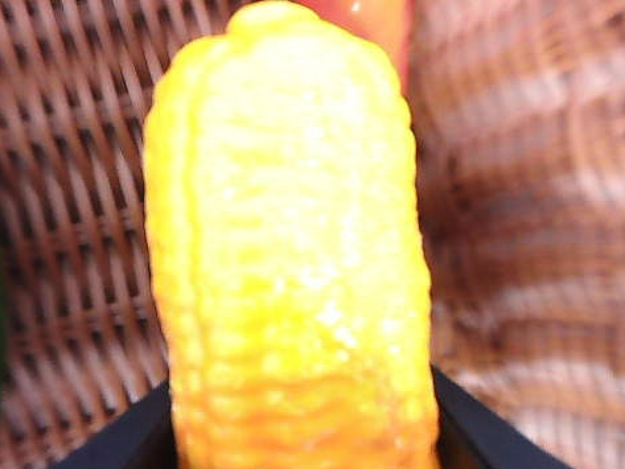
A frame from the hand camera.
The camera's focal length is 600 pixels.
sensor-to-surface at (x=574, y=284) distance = 12.2cm
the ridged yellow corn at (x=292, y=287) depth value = 7.9cm
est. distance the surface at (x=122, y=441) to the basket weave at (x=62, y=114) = 7.8cm
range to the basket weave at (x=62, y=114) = 13.4cm
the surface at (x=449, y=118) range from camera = 13.2cm
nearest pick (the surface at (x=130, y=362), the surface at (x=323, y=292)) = the surface at (x=323, y=292)
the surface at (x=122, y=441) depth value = 8.9cm
